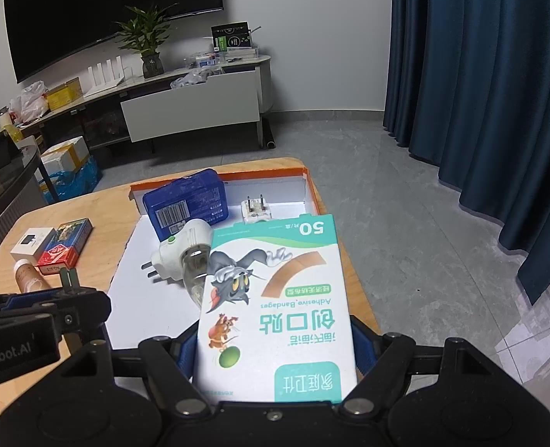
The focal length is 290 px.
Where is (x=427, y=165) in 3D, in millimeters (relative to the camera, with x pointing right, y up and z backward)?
(729, 295, -1234)

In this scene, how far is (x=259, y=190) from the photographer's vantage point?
351mm

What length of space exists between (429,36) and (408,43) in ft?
0.554

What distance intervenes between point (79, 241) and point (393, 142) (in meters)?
1.520

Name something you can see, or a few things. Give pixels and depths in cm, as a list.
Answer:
- bandage box (277,304): 11.2 cm

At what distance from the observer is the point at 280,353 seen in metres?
0.097

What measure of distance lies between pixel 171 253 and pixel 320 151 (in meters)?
1.224

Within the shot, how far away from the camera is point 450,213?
94.6 cm

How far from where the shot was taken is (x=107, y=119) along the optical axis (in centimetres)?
123.6

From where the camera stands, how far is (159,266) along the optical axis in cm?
25.2

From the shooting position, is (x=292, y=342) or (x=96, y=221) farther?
(x=96, y=221)

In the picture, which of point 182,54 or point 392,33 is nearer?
point 392,33

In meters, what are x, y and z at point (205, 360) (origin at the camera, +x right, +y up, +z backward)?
(-0.027, -0.052, -0.100)

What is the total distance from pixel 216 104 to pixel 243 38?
0.477m

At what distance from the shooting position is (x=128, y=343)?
0.711 feet

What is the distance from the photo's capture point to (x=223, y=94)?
43.80 inches

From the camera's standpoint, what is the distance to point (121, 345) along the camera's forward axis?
0.215 meters

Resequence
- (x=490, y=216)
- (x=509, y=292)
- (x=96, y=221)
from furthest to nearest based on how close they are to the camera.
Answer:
(x=490, y=216) > (x=509, y=292) > (x=96, y=221)
